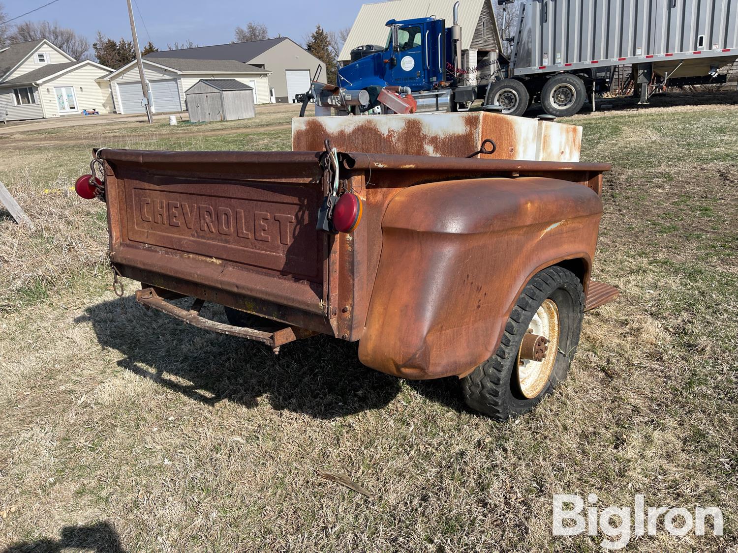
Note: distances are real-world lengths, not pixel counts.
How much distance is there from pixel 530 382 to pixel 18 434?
9.35 ft

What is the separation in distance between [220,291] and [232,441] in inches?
33.0

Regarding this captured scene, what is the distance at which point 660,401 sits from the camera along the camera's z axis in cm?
304

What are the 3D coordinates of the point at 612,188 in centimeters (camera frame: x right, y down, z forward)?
(345, -125, 793)

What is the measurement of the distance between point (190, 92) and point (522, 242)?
2771 cm

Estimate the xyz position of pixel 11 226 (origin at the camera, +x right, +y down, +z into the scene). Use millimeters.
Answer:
(-3949, -549, 6184)

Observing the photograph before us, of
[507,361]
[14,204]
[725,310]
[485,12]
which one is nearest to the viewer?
[507,361]

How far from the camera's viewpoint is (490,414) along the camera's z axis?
2.78 meters

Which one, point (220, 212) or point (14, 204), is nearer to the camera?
point (220, 212)

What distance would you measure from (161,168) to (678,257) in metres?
4.61

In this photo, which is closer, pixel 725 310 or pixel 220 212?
pixel 220 212

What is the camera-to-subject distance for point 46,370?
3.86 metres

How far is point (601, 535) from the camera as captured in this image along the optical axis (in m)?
2.26

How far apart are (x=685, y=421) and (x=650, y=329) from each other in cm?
108

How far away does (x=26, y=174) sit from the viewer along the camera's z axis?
24.7ft

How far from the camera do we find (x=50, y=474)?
2.80 meters

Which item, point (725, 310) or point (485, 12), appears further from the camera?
point (485, 12)

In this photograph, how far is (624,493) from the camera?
2.43m

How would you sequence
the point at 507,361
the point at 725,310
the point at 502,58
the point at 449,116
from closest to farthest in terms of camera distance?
1. the point at 507,361
2. the point at 449,116
3. the point at 725,310
4. the point at 502,58

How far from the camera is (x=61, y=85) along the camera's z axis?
43656 millimetres

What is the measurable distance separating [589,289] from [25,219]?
19.4 ft

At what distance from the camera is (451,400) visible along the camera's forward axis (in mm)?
3111

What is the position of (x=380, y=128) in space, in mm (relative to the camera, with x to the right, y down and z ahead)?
(64, -854, 3217)
